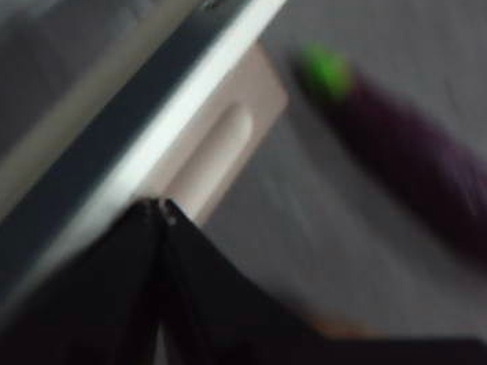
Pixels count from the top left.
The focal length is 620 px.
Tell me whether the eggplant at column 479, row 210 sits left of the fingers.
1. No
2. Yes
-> 1.
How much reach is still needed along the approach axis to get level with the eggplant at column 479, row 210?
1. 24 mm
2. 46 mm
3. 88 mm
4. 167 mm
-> 4.
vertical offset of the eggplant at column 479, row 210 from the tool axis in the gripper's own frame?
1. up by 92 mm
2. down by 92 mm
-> 2.
